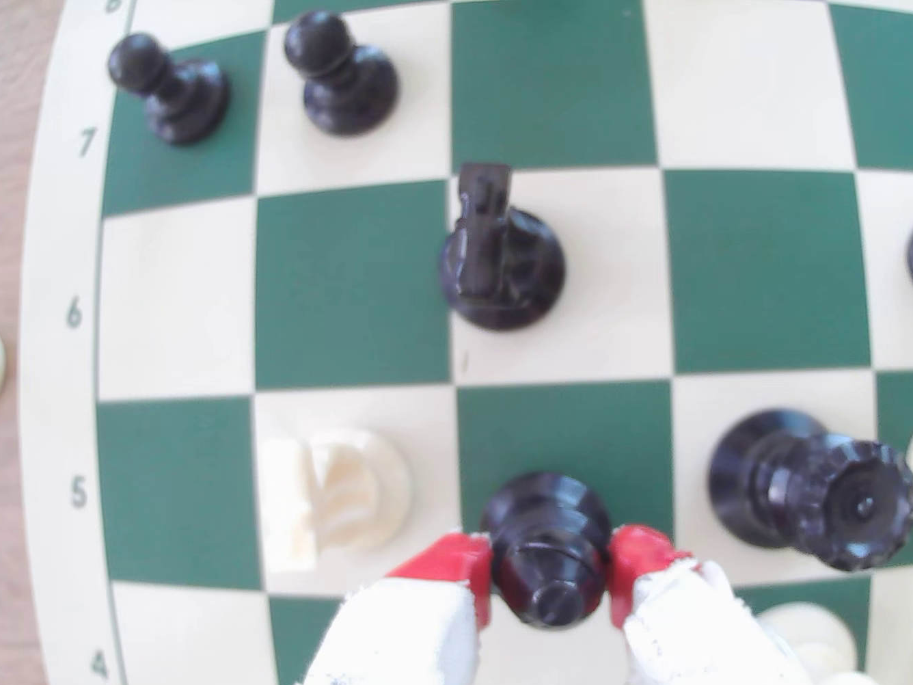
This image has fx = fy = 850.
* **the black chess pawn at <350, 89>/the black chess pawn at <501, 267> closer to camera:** The black chess pawn at <501, 267>.
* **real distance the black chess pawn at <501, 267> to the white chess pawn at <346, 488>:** 4.2 cm.
